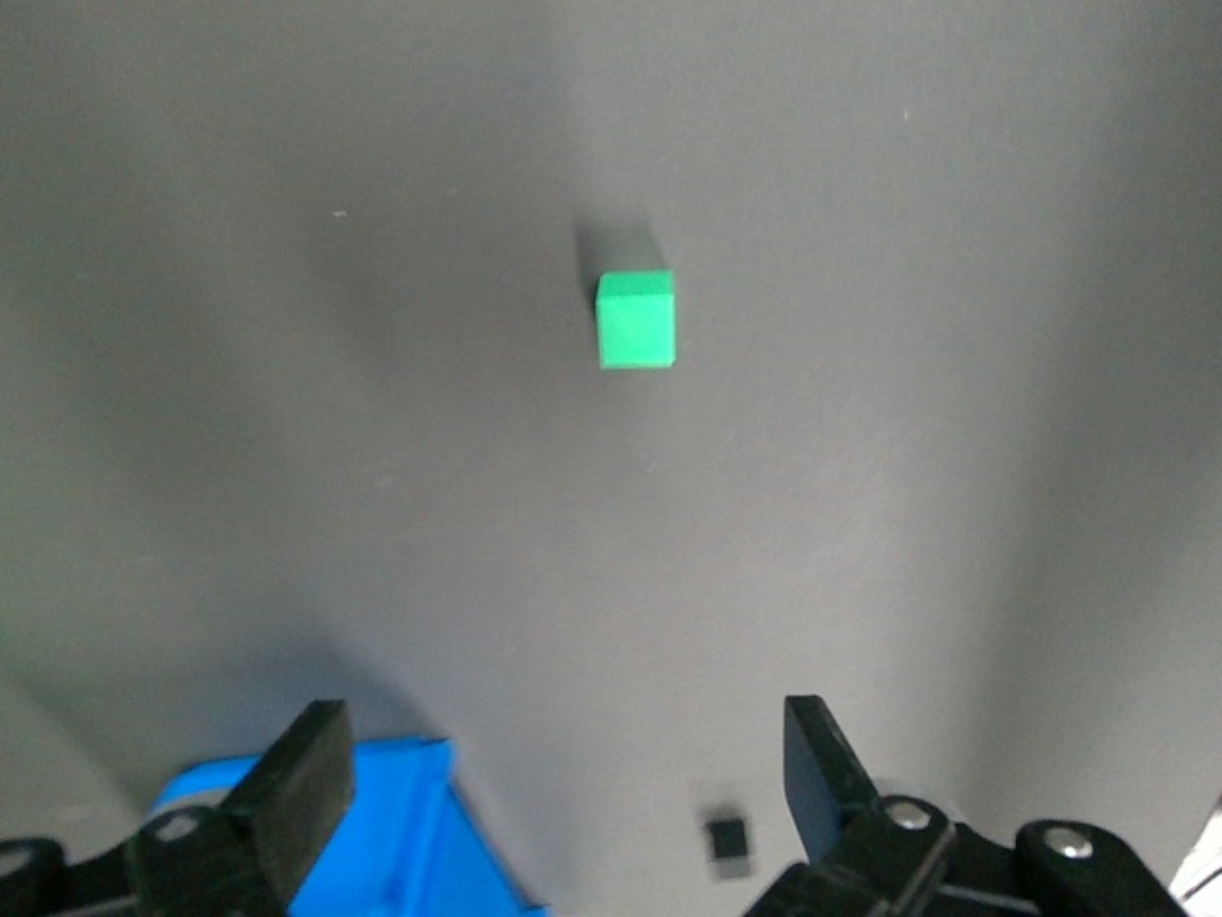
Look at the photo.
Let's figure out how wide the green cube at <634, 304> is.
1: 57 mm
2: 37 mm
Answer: 2
